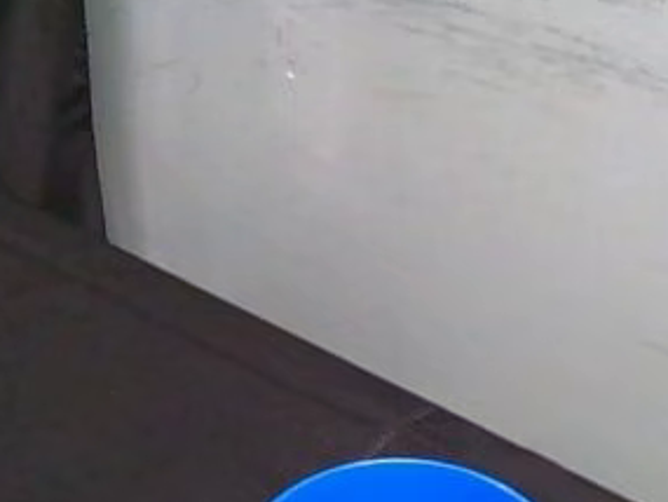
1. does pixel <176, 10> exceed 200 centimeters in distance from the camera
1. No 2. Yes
1
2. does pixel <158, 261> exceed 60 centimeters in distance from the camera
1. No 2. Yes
2
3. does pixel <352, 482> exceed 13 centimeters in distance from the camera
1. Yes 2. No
1
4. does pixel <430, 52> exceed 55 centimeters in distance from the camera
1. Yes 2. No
1
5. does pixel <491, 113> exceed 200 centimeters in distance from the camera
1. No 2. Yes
1
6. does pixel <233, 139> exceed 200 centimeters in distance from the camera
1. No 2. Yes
1
